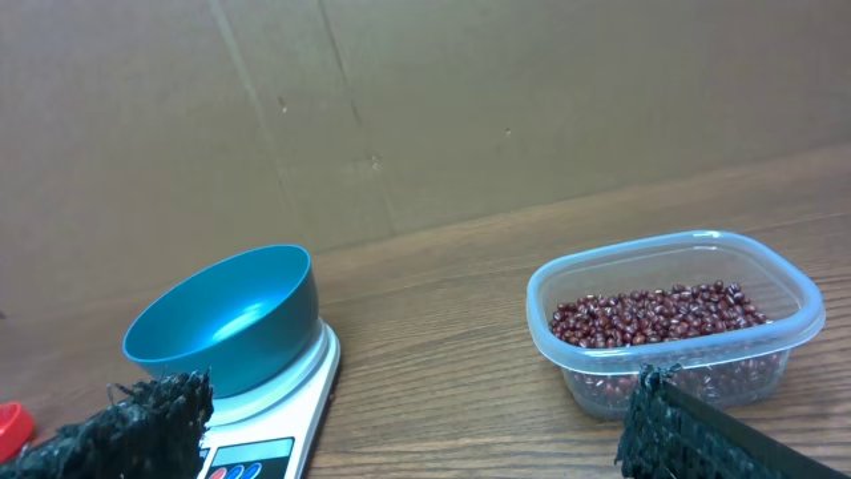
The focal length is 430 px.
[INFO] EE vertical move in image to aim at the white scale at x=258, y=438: Down.
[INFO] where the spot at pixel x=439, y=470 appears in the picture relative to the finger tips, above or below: Below.
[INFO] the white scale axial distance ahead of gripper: 0.162 m.
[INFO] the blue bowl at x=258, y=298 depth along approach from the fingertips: 0.316 m.
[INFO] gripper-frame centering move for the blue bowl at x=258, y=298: Left by 0.176 m and down by 0.178 m.
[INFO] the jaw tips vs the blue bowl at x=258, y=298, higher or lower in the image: Lower.
